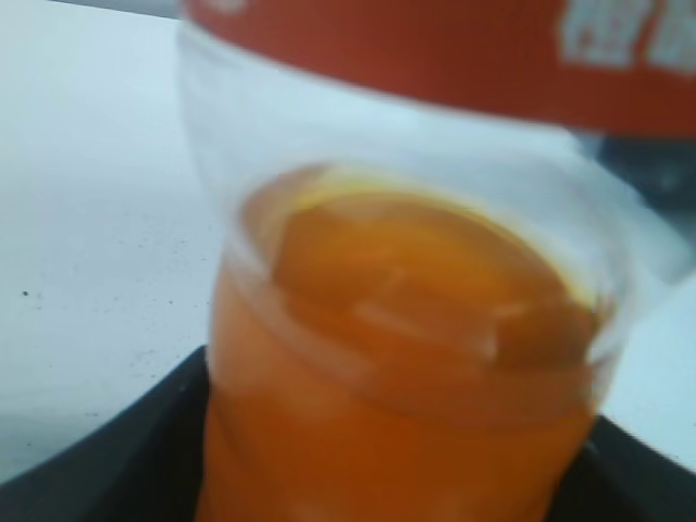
Of the surface at 210,255 and the surface at 100,121, the one farther from the camera is the surface at 100,121.
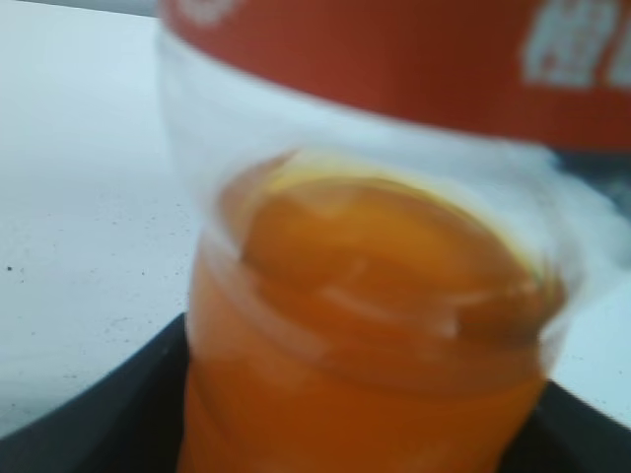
Of the surface at 41,236 and the surface at 44,120, the one farther from the camera is the surface at 44,120.
